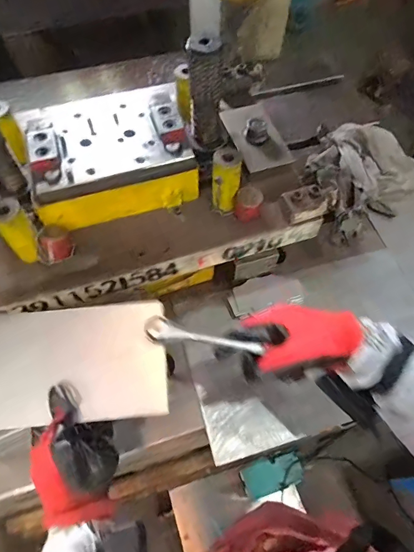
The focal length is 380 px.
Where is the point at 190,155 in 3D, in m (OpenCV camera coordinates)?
(-0.023, -0.171, 0.542)

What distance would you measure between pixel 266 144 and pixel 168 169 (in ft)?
0.66

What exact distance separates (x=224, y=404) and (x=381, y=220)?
476 mm

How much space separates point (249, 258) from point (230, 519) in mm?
963

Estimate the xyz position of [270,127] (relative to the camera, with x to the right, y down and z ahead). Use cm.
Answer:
(10.7, -25.2, 64.6)

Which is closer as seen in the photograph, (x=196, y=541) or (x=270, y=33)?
(x=270, y=33)

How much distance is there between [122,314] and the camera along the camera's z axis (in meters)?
0.45

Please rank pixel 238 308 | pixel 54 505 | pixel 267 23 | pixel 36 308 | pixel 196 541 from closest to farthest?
pixel 54 505, pixel 36 308, pixel 238 308, pixel 267 23, pixel 196 541

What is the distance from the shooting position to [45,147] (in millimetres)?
533

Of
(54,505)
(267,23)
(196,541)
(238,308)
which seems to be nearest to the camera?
(54,505)

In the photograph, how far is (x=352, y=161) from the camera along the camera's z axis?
29.96 inches

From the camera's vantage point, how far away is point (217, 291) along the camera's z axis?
680 mm

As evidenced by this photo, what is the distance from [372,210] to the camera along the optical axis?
2.534ft

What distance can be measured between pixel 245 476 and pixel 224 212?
0.97 metres

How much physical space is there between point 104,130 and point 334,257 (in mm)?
467

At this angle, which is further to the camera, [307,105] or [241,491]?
[241,491]

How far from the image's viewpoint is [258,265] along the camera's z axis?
64.2 centimetres

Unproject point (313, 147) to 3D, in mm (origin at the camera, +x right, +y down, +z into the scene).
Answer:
(246, -299, 882)

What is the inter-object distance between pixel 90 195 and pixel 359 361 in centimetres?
41.9

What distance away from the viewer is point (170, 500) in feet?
4.14

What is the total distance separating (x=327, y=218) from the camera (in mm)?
756

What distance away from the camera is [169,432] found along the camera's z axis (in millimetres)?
597

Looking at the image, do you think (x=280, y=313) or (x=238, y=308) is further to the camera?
(x=238, y=308)
